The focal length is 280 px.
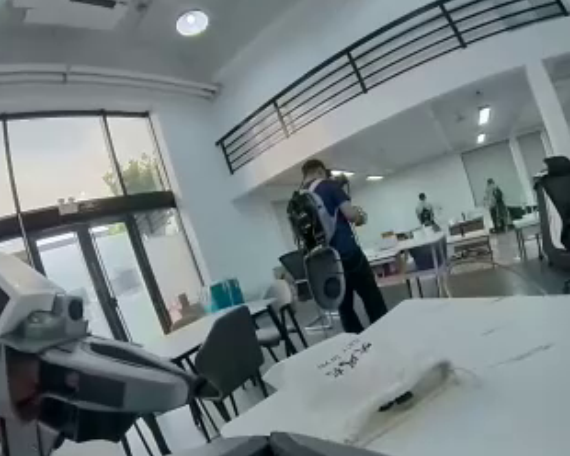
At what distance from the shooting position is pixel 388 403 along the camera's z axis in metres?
0.35

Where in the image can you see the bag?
[370,385]

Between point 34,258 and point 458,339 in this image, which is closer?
point 458,339

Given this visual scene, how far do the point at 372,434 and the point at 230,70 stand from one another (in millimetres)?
6555

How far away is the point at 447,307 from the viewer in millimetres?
691

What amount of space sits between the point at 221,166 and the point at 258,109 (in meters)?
1.41

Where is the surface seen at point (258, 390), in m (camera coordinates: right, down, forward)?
(-0.217, 1.325, 2.008)

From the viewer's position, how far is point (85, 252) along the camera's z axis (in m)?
3.65

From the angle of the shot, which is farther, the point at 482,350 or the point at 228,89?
the point at 228,89

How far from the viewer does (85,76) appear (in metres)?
3.81

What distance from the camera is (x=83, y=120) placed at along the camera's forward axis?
427.1 cm

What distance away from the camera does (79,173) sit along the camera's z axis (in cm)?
400.0

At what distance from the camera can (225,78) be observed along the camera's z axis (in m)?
5.78

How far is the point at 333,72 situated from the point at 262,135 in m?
1.79

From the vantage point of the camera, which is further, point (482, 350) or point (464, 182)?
point (464, 182)

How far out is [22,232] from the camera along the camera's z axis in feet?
9.89

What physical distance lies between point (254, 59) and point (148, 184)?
123.79 inches

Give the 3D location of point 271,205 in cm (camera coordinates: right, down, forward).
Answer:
(-32.9, -55.8, 678.6)
